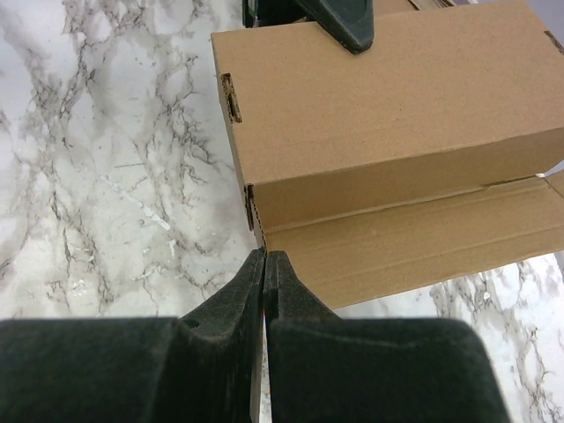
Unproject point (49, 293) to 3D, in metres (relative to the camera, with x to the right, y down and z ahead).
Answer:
(-0.217, 0.074, 0.319)

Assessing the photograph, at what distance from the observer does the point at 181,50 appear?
0.431 meters

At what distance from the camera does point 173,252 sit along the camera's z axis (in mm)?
358

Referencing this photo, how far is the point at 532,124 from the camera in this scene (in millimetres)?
157

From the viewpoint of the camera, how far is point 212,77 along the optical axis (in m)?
0.432

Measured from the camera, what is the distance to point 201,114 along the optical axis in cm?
41.3

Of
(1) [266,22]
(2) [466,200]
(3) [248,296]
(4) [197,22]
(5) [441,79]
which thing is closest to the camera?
(3) [248,296]

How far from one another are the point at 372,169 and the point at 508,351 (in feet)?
1.378

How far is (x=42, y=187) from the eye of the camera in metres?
0.343

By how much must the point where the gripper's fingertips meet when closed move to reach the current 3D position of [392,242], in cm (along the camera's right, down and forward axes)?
(6.5, -0.3, 3.5)

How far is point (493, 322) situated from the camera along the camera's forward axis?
0.438 meters

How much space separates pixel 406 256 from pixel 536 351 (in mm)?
400

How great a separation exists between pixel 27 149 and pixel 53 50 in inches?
4.90

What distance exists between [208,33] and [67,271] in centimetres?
33.4

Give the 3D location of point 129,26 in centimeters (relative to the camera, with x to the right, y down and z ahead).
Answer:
(-19.0, -22.9, 42.1)

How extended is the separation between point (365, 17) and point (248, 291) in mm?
153

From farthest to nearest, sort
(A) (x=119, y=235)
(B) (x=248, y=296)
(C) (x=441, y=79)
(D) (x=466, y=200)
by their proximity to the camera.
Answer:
(A) (x=119, y=235)
(D) (x=466, y=200)
(C) (x=441, y=79)
(B) (x=248, y=296)

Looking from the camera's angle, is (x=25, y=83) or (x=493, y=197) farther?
(x=25, y=83)

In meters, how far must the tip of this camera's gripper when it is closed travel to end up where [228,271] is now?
0.229

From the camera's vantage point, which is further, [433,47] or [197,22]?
[197,22]

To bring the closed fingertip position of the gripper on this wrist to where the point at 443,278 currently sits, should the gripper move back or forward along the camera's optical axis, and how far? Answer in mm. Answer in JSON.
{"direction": "forward", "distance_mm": 29}

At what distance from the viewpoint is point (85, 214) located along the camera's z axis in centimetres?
34.6

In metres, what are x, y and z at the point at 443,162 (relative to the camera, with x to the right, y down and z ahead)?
(0.074, -0.023, 0.159)

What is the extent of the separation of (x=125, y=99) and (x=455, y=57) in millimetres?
350

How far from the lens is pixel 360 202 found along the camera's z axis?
0.177 metres

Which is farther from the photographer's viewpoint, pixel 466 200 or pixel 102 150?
pixel 102 150

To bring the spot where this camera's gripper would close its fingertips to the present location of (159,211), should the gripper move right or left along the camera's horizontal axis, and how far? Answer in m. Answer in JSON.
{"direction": "left", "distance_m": 0.124}
